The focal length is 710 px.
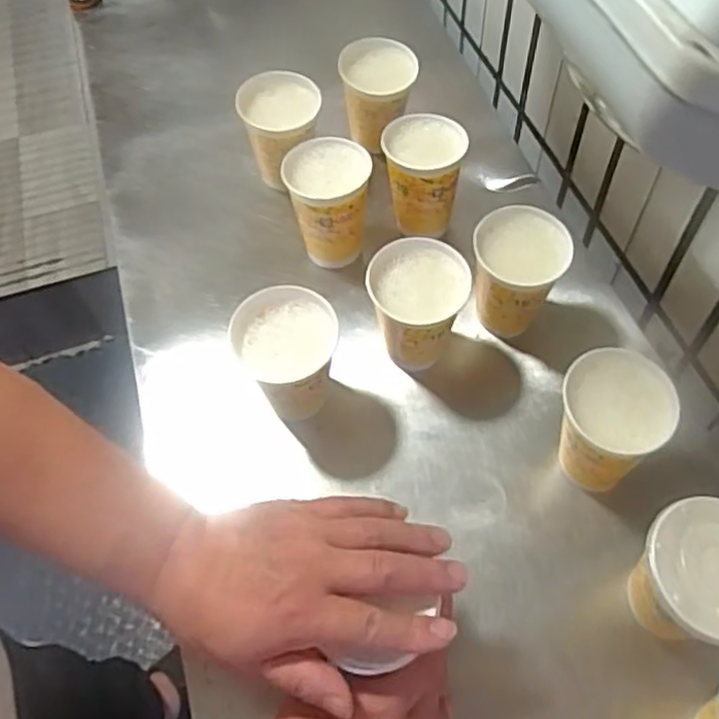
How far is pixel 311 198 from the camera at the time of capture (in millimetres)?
584

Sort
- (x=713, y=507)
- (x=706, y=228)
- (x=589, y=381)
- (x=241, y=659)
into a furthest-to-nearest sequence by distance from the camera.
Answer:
(x=706, y=228) → (x=589, y=381) → (x=713, y=507) → (x=241, y=659)

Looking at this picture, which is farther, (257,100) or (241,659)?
(257,100)

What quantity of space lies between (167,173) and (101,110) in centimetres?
12.4

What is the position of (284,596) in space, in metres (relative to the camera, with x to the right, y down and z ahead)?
(-0.037, 0.118, 0.402)

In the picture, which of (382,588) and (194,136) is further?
(194,136)

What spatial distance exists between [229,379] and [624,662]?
0.37 metres

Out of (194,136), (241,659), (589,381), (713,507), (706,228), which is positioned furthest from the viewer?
(194,136)

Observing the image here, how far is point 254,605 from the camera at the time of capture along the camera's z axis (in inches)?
15.80

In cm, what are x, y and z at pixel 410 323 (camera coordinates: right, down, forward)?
(3.9, -3.0, 52.4)

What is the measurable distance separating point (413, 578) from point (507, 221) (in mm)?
288

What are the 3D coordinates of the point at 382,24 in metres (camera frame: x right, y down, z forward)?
(0.031, -0.437, 0.858)

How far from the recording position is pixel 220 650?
40.0 centimetres

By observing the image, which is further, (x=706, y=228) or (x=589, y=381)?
(x=706, y=228)

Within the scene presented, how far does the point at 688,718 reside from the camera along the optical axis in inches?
19.37

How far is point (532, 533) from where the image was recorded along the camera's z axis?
56.2 cm

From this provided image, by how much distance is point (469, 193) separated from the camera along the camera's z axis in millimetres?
725

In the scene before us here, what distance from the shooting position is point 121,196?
0.71 m

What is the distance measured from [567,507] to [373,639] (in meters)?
0.23

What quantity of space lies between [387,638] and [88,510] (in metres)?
0.17

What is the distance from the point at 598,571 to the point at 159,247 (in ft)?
1.53

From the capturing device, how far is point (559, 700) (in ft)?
1.66

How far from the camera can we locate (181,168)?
0.72 meters
